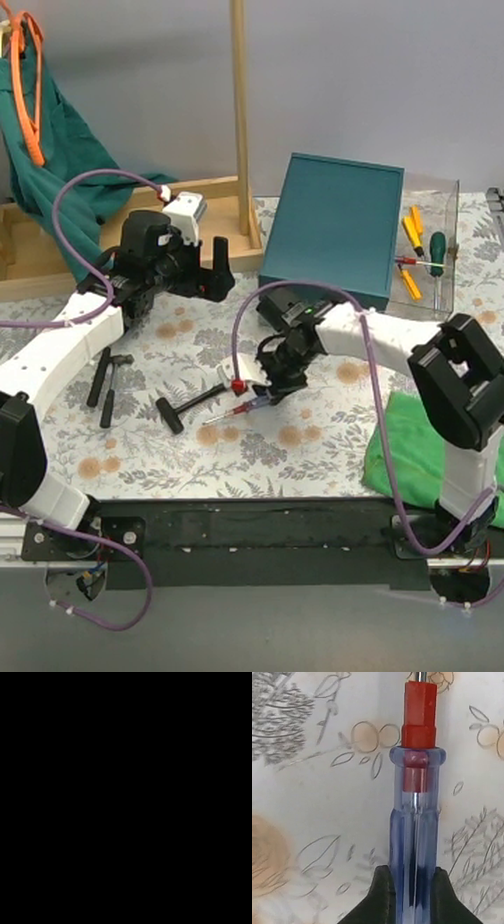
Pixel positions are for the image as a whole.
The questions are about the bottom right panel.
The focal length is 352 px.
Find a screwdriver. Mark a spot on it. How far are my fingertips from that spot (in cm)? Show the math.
Where the fingertips would meet: pixel (416, 877), depth ≈ 14.9 cm
Screwdriver: pixel (412, 819), depth ≈ 13.5 cm
Forward = object depth − fingertip depth = 13.5 − 14.9 = -1.4 cm
Right of the fingertips ≈ -0.1 cm
Down from the fingertips ≈ -2.4 cm
Total distance = √(forward² + right² + down²) = √((-1.4)² + (-0.1)² + (-2.4)²) = 2.8 cm
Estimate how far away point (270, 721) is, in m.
0.142
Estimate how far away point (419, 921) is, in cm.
14.1
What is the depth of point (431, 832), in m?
0.139
